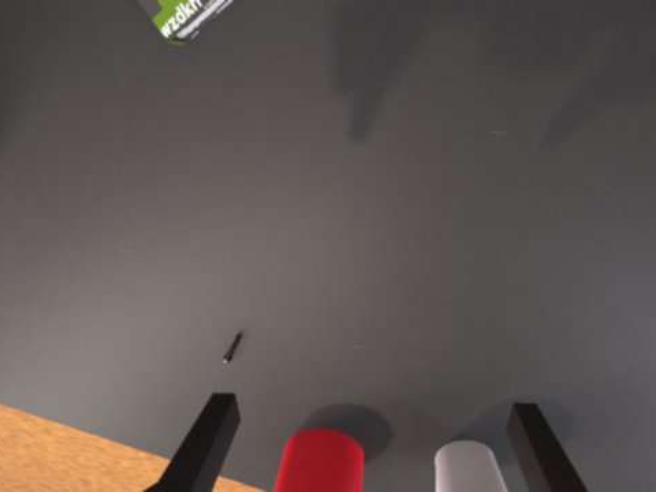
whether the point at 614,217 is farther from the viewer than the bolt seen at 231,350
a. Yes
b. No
b
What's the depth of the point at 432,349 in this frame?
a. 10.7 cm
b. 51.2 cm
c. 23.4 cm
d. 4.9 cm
c
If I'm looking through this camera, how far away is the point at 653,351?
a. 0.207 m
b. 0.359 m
a
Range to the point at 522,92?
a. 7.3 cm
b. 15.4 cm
b
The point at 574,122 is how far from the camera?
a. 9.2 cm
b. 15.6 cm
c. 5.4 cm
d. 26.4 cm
b
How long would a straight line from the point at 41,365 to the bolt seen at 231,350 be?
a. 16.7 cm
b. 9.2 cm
a
